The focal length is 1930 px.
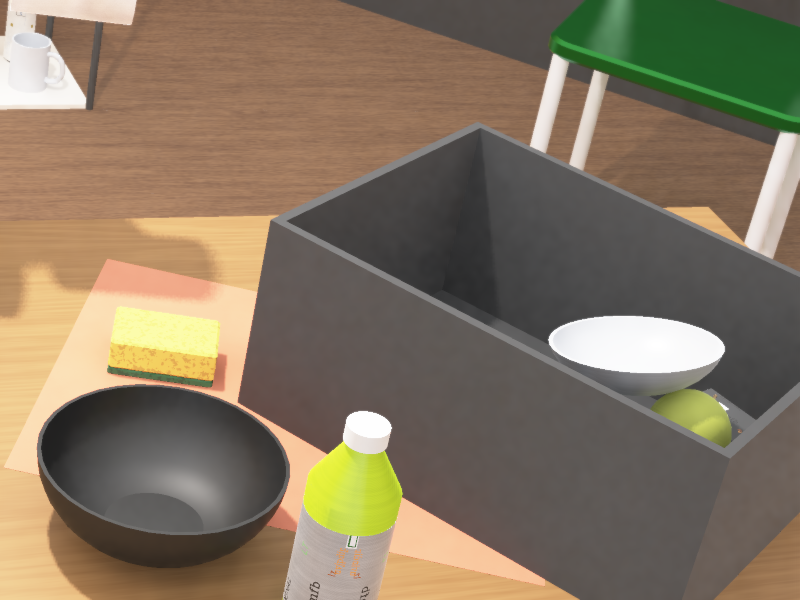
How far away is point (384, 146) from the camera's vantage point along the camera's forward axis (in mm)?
3674

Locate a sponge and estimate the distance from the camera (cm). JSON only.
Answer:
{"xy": [164, 347], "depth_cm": 154.7}

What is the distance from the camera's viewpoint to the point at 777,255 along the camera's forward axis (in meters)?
3.598

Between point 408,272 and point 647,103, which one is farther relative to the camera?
point 647,103

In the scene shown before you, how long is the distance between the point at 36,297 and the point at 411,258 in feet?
1.067

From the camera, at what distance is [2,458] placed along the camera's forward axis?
143.4cm

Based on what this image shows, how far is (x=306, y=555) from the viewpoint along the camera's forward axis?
1.292 m

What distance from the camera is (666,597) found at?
4.516ft

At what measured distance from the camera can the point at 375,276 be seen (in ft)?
4.700

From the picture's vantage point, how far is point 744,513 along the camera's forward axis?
1415mm

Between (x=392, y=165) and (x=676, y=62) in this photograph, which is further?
(x=676, y=62)

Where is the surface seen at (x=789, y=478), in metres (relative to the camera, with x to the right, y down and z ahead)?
(0.301, 0.138, 1.490)

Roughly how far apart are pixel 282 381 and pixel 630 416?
1.017ft

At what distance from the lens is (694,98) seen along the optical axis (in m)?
3.010

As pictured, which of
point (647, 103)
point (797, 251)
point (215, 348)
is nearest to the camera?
point (215, 348)

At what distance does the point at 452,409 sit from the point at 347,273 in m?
0.129

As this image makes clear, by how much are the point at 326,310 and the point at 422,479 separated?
0.487 ft

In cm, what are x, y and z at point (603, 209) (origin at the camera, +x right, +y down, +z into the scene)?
(17.4, -7.7, 164.8)
